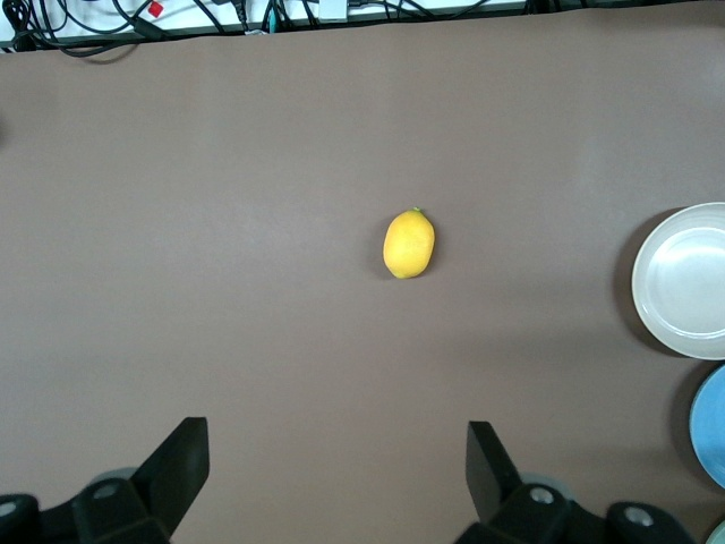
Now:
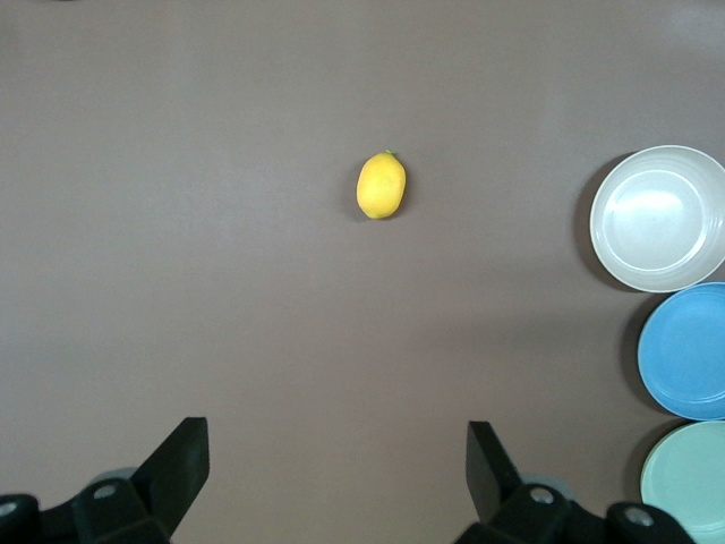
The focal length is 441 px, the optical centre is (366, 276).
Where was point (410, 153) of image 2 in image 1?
[439, 209]
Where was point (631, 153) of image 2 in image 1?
[677, 209]
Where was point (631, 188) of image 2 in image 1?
[676, 246]
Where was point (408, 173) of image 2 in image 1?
[436, 230]
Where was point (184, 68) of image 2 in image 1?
[211, 125]
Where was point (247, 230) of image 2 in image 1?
[270, 287]
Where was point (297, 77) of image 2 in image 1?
[323, 133]
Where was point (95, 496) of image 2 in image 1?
on the gripper
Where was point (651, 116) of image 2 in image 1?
[696, 170]
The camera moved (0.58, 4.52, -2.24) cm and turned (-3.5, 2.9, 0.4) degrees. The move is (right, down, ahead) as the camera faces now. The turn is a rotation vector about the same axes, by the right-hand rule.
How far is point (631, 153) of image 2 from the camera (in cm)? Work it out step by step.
Same point in image 1: (677, 209)
Lens distortion: small
Without the rotation = (677, 209) rotated by (3.5, -2.9, -0.4) degrees = (647, 182)
Shift in y = 182 - 153 = 29 px
Pixels from centre = 182 - 276 = -94 px
Depth = (focal length × move down - pixels from centre × move ahead) / shift = (441 × 4.52 - (-94) × (-2.24)) / 29 = (1993.32 - 210.56) / 29 = 1782.76 / 29 = 61.5 cm
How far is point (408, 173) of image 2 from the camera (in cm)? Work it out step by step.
Same point in image 1: (436, 230)
Lens distortion: small
Without the rotation = (436, 230) rotated by (3.5, -2.9, -0.4) degrees = (413, 203)
Shift in y = 203 - 173 = 30 px
Pixels from centre = 203 - 276 = -73 px
Depth = (focal length × move down - pixels from centre × move ahead) / shift = (441 × 4.52 - (-73) × (-2.24)) / 30 = (1993.32 - 163.52) / 30 = 1829.8 / 30 = 61.0 cm
